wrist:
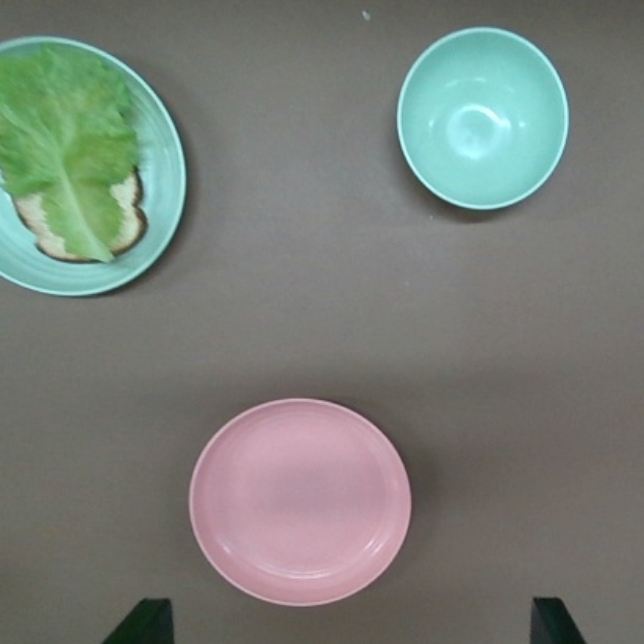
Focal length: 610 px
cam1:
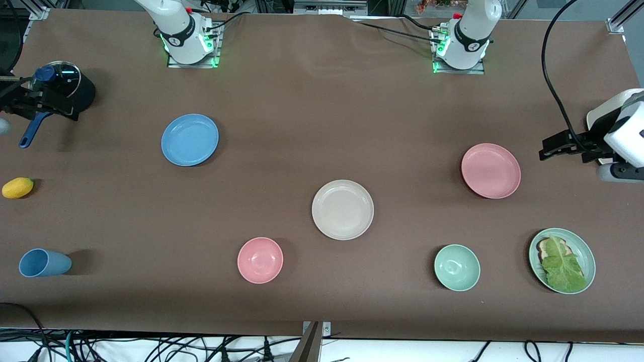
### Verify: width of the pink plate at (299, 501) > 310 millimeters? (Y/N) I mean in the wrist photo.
N

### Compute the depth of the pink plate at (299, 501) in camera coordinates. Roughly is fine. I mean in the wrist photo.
approx. 568 millimeters

